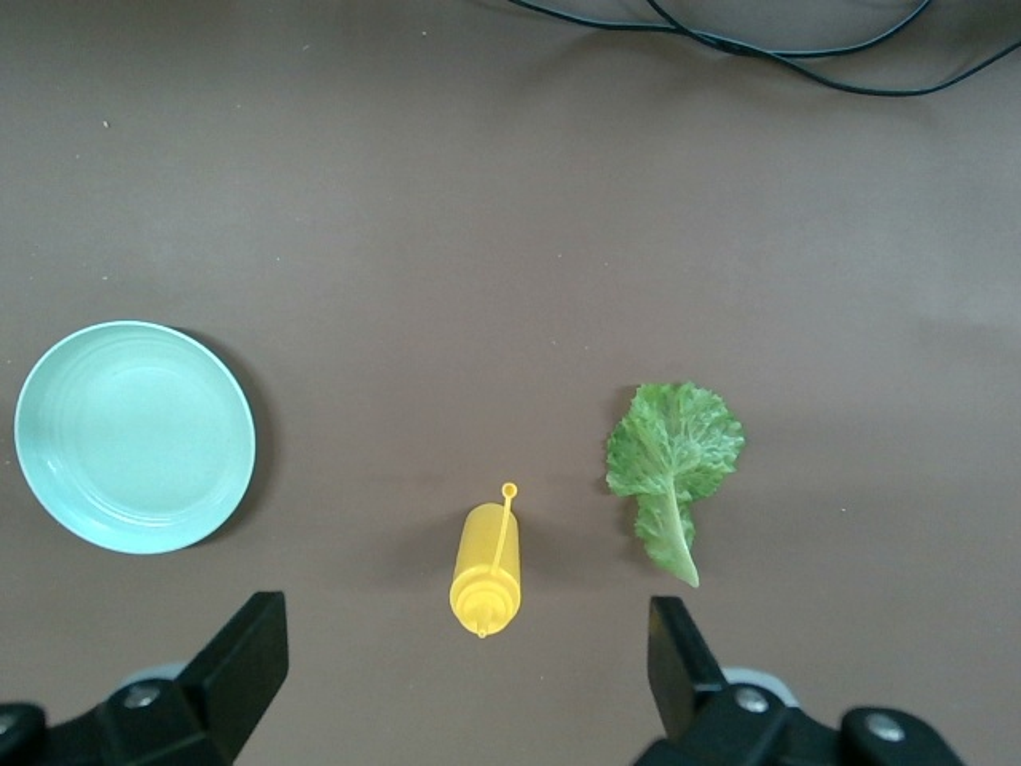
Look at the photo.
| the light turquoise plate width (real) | 7.8 inches. |
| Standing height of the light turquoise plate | 0.8 inches. |
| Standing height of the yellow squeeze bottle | 6.1 inches. |
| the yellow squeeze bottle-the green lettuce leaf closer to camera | The yellow squeeze bottle. |
